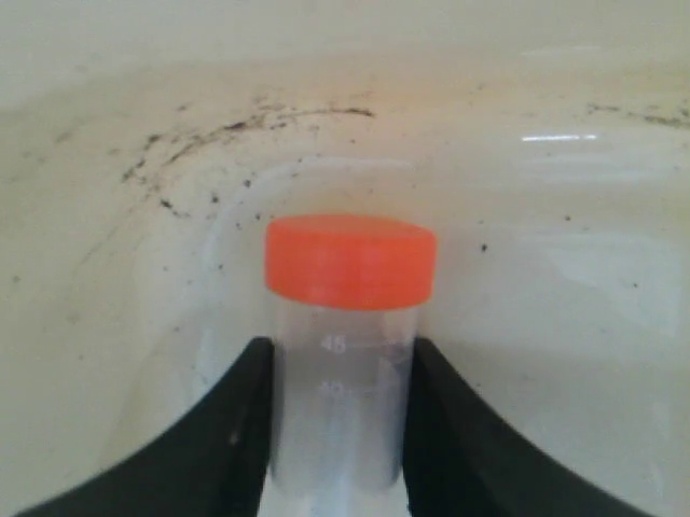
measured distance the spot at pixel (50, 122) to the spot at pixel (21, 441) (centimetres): 8.3
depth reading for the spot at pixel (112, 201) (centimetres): 12.6
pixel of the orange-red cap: (350, 262)
